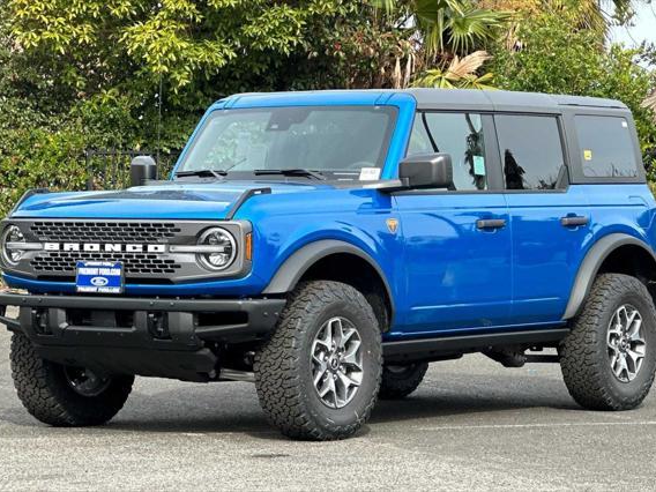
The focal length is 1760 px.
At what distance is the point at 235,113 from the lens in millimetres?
11116

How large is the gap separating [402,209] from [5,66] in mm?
15264

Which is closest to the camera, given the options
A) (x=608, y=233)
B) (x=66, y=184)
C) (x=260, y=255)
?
(x=260, y=255)

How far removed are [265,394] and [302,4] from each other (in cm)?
1591

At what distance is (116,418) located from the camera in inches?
435

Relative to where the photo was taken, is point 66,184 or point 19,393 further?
point 66,184

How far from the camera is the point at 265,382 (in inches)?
364

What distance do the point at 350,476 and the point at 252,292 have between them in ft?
4.37

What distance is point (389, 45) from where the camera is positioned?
26.1 metres

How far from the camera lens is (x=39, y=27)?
24.3m

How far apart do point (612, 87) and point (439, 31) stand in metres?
3.09

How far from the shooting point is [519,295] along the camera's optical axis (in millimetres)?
10861

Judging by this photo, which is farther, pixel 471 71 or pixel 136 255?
pixel 471 71

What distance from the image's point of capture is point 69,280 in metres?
9.56

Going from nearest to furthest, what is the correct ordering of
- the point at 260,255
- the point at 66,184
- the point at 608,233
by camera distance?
the point at 260,255
the point at 608,233
the point at 66,184

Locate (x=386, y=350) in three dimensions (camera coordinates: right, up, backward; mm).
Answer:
(335, -601, -10102)

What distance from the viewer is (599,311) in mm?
11440

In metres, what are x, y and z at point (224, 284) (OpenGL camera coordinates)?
(-0.53, -0.20, -9.06)

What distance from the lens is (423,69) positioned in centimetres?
2703

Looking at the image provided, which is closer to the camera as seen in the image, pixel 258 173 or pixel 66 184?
pixel 258 173

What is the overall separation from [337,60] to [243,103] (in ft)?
48.4

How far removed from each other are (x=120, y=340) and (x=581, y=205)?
11.8 ft

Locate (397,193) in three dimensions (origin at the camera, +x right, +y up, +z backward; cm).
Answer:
(40, 30, -1008)
